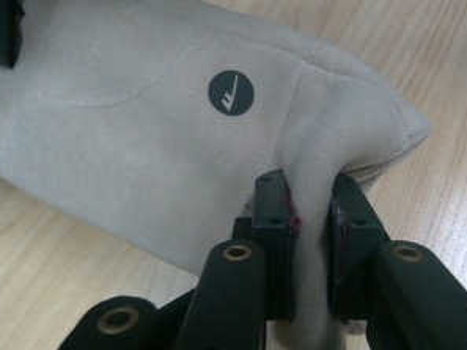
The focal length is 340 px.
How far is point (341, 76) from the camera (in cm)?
11.9
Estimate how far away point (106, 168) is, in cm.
12.2
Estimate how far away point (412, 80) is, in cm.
16.6
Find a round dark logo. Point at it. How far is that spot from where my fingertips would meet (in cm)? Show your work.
Where the fingertips would meet: at (301, 208), depth ≈ 11.2 cm
Round dark logo: at (230, 90), depth ≈ 12.6 cm
Forward = object depth - fingertip depth = 12.6 - 11.2 = 1.4 cm
Right of the fingertips ≈ -2.5 cm
Down from the fingertips ≈ -4.3 cm
Straight-line distance = √(forward² + right² + down²) = √(1.4² + (-2.5)² + (-4.3)²) = 5.2 cm
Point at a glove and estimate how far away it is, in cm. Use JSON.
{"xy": [165, 98], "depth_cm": 12.5}
